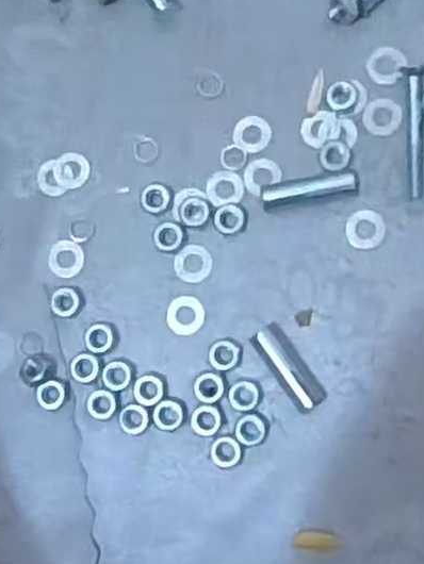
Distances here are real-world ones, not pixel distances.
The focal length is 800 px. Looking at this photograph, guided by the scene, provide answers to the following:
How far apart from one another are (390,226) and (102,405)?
14.3 cm

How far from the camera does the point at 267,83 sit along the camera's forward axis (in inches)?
13.97

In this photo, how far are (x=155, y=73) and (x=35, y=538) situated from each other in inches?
8.23

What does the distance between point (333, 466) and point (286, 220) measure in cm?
10.5

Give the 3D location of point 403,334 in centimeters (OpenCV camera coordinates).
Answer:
(7.9, 2.2, 33.2)

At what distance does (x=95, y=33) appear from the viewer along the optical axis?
365 millimetres

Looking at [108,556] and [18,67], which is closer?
[108,556]

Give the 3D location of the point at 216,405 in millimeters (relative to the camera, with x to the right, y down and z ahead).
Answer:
(2, 52, 333)

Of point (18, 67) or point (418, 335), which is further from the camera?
point (18, 67)

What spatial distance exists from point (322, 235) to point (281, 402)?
73 mm

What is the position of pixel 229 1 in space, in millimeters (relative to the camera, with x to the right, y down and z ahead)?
(8, -124, 360)

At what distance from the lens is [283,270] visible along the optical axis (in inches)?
13.52

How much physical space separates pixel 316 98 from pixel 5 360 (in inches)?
6.95

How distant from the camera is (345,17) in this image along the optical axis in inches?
13.66

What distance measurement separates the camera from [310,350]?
0.336m

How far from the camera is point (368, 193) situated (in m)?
0.344

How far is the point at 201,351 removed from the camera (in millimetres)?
341

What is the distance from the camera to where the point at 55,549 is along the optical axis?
333 millimetres

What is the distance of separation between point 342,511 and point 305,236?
0.115 meters

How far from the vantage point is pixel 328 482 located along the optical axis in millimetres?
325
